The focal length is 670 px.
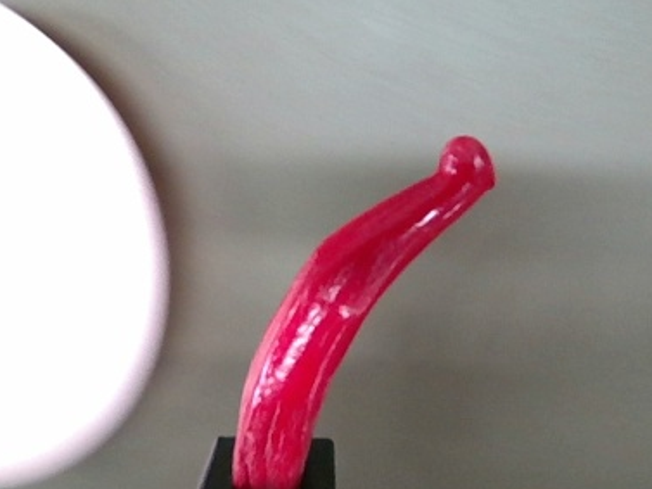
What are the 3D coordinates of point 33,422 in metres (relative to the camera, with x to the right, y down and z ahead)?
(-0.123, 0.075, 0.279)

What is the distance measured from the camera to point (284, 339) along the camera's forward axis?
134 mm

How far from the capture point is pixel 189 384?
276 millimetres

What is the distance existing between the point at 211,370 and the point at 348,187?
9.4 centimetres

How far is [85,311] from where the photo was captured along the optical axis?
0.872ft

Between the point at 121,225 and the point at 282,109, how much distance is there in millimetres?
75

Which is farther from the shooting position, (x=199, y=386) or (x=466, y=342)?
(x=199, y=386)

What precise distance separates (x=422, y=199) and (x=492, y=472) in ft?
0.554

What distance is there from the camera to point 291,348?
133 millimetres

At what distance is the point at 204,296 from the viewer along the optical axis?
0.871ft

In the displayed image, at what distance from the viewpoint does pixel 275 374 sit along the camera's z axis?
133 mm

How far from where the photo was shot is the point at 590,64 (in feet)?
0.732

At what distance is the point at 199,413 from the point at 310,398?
0.158m

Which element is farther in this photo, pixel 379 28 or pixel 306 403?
pixel 379 28

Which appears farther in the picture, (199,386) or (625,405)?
(199,386)

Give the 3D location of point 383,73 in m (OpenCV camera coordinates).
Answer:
(0.020, -0.060, 0.235)

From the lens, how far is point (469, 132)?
0.235 metres

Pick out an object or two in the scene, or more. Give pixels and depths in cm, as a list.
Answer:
- red chili pepper (343, 285): 13.3 cm
